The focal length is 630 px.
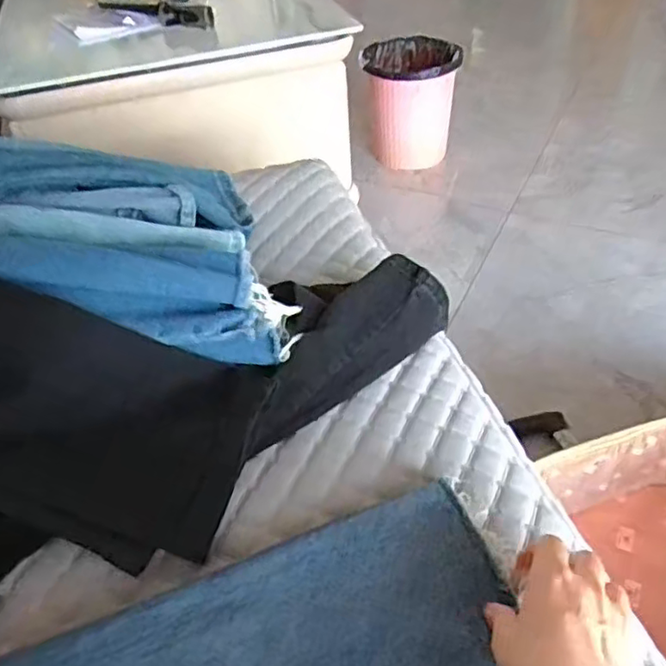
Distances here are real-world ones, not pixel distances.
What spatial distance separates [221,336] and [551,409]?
0.73 metres

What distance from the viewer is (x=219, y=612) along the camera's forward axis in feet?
1.44

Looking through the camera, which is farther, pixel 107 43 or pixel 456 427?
pixel 107 43

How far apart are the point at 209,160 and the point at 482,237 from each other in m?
0.66

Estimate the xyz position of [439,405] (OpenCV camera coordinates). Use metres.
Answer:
(0.098, 0.067, 0.583)

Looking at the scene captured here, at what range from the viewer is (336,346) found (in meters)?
0.60

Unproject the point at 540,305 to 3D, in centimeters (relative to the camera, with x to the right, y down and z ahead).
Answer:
(42.7, -5.7, 129.7)

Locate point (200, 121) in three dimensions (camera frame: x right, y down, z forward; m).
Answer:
(-0.243, -0.386, 1.153)

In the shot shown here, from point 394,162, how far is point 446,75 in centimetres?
25.9

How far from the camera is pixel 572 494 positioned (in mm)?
883

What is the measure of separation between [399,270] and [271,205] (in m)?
0.27

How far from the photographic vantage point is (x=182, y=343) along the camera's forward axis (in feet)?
1.79

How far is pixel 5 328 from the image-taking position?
510 millimetres

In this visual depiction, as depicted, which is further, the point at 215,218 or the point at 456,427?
the point at 215,218

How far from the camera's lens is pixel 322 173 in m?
0.92

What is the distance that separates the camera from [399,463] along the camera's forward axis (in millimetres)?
534

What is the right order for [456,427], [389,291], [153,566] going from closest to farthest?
[153,566] → [456,427] → [389,291]

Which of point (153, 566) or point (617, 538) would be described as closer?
point (153, 566)

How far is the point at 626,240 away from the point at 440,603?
4.002 feet

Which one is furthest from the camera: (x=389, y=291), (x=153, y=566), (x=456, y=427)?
(x=389, y=291)

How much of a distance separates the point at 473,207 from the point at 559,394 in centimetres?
64.4

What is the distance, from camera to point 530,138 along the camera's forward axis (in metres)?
1.83

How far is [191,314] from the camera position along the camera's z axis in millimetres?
550
